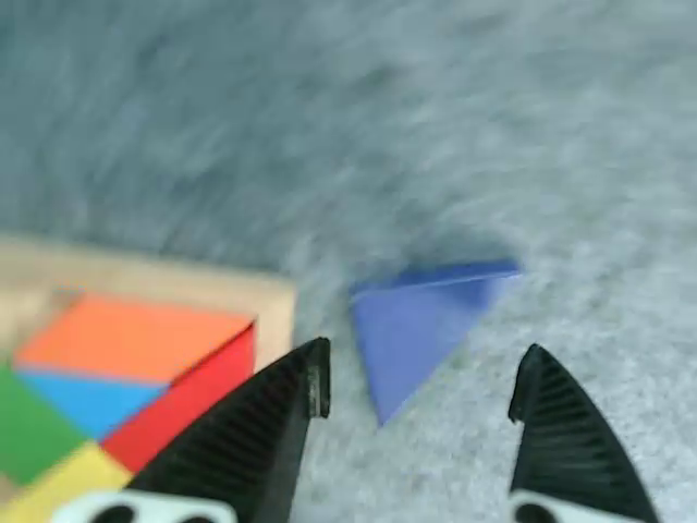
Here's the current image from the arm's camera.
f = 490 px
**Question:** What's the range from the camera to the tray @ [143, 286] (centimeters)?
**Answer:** 13.9

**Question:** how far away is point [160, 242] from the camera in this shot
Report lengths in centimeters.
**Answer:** 14.2

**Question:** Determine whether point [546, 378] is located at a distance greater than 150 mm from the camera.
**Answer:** nope

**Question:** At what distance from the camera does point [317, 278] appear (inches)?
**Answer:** 5.7

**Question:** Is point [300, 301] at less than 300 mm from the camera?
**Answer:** yep

